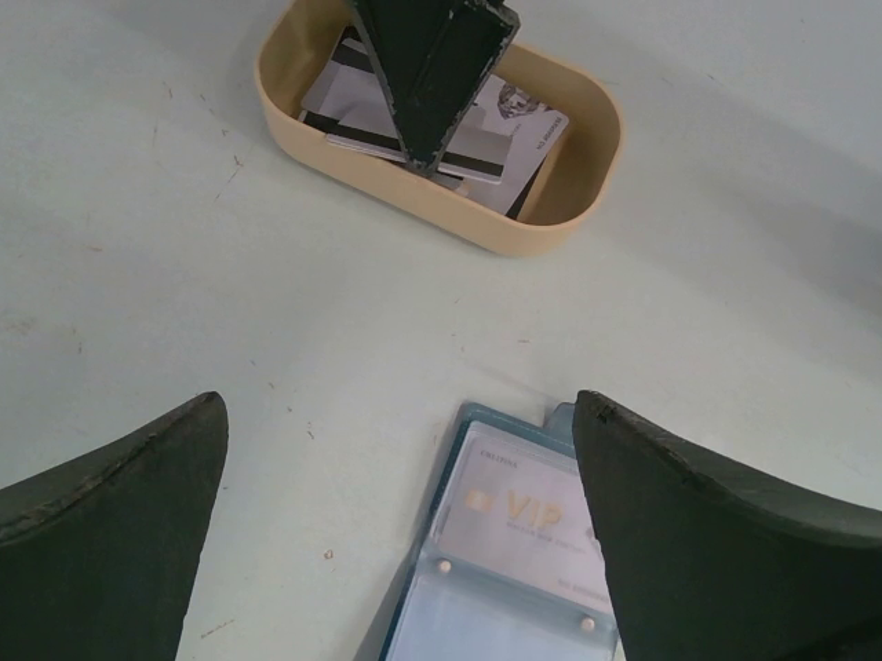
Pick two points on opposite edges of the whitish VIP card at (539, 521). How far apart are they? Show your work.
Physical size ≈ 6.1 cm
Opposite edges: (517, 580), (564, 456)
Size in the image = √((564 − 517)² + (580 − 456)²) = 133 px
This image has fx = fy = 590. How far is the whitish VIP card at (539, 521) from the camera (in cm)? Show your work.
Distance = focal length × physical size ÷ size in the image = 590 × 6.1 ÷ 133 = 27.1 cm
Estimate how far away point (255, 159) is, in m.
0.329
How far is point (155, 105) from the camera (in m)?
0.333
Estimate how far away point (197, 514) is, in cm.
12.7
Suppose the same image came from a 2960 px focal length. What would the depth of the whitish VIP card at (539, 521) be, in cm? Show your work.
Distance = focal length × physical size ÷ size in the image = 2960 × 6.1 ÷ 133 = 135.8 cm
